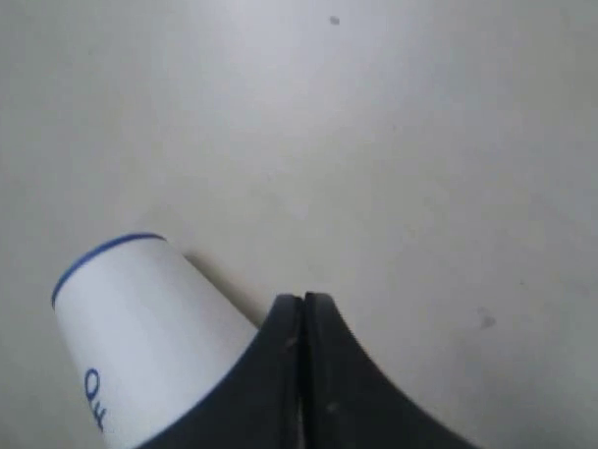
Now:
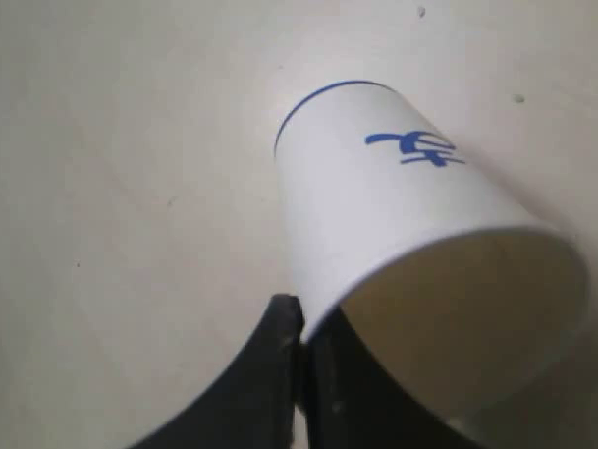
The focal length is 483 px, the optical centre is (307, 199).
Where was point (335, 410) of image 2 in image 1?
on the gripper
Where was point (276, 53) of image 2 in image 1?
out of view
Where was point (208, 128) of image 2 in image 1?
out of view
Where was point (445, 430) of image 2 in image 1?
on the gripper
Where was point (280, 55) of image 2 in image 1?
out of view
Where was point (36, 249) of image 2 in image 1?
out of view
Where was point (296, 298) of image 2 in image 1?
on the gripper
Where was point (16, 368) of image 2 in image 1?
out of view
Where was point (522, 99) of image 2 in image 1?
out of view
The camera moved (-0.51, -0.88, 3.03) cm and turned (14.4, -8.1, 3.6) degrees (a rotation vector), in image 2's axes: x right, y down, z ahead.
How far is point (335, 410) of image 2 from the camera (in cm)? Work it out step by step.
Match in image 1: it moves with the camera, so can't triangulate
Estimated depth ≈ 7.0 cm
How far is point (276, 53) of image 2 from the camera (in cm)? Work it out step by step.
Match in image 1: out of view, so can't triangulate
Estimated depth ≈ 24.4 cm
